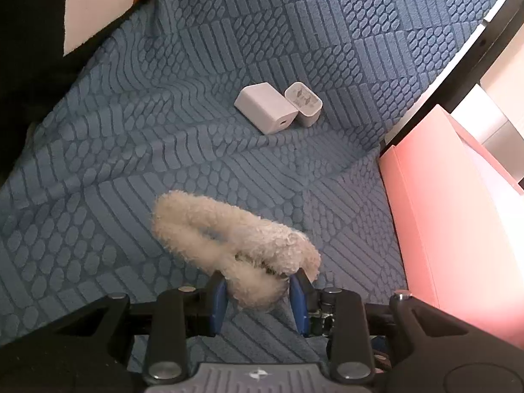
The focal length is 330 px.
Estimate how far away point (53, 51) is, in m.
0.178
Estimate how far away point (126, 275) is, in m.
0.194
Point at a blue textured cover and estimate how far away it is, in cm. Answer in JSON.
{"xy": [356, 16], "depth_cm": 32.5}
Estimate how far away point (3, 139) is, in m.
0.160
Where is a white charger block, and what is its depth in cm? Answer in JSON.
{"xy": [261, 103], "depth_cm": 34.3}
